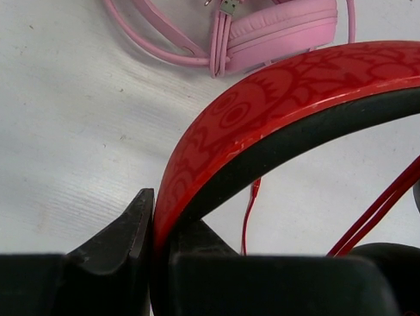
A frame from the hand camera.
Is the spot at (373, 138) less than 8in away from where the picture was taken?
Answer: no
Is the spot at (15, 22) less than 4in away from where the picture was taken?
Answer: no
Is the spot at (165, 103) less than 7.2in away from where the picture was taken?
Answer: no
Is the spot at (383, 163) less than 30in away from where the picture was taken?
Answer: yes
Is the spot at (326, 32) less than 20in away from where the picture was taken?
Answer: yes
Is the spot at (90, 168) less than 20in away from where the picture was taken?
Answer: yes
